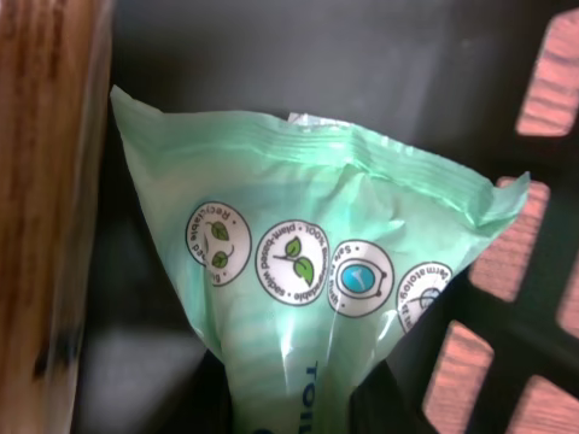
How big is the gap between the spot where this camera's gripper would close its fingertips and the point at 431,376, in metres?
0.039

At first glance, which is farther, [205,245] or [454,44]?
[454,44]

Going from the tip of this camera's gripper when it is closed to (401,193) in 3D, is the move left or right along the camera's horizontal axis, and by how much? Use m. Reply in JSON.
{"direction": "right", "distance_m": 0.026}

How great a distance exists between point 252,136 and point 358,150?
0.077ft

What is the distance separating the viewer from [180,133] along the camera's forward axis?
0.084 metres

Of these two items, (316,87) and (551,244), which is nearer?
(551,244)

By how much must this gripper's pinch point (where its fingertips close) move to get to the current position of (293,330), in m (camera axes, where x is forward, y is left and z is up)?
(-0.028, -0.003, 0.014)

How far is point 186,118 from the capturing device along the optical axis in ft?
0.279

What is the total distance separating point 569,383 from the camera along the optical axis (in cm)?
6.8

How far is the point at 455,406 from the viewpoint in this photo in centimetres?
9.0

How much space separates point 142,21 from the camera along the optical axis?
0.088m

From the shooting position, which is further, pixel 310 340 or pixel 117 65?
pixel 117 65

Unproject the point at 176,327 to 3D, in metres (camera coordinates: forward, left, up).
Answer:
(0.102, 0.030, -0.029)

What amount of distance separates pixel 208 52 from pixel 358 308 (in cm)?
6.7

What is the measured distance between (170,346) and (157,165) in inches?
1.94

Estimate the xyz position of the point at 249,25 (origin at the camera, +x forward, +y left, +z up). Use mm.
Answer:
(92, 10, 45)

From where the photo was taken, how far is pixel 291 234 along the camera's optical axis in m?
0.071

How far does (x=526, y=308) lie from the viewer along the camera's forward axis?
0.078 meters

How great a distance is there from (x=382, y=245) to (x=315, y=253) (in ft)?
0.043

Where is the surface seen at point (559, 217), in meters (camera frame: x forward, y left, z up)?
(0.075, -0.051, 0.000)

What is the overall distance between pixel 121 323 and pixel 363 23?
97 mm

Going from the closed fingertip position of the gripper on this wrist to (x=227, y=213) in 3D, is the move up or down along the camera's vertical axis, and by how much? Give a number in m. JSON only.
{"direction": "up", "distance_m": 0.035}

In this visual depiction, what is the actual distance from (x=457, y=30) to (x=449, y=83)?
1.3 centimetres

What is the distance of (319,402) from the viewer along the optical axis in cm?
6.6

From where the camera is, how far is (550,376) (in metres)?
0.071
